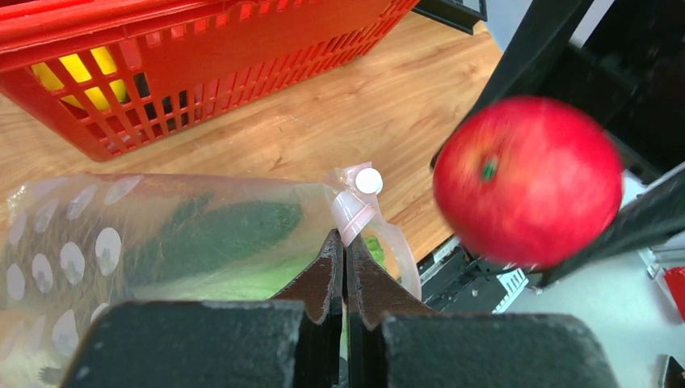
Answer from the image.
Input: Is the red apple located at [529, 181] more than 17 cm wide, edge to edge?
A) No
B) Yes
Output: A
